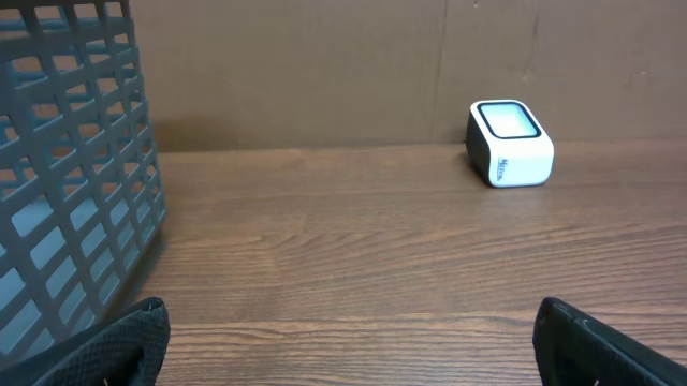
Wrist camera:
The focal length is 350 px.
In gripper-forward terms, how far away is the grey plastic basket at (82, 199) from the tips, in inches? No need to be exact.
About 5 in.
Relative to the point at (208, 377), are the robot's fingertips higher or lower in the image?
Higher.
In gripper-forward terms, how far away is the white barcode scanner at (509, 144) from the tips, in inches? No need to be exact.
About 15 in.
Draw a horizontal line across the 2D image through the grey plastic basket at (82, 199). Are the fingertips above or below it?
Below.
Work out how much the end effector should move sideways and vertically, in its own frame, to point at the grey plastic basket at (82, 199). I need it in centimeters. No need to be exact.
Left by 17 cm, then down by 3 cm.
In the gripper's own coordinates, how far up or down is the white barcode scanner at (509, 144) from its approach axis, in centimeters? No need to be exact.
Down by 7 cm.
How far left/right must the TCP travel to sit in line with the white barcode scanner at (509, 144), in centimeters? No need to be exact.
Right by 22 cm.
